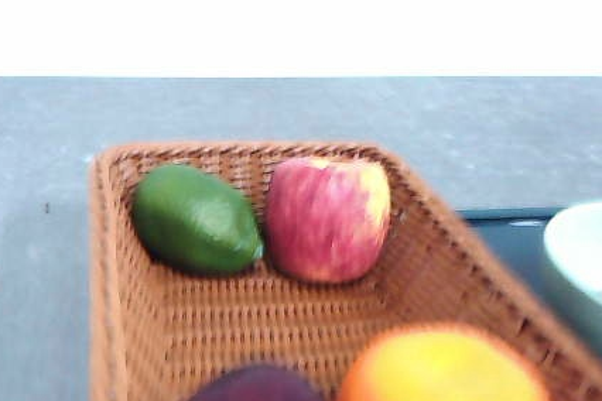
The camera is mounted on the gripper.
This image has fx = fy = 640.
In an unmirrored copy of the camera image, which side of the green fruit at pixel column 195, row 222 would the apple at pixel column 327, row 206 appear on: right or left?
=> right
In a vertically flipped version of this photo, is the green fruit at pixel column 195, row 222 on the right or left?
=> left
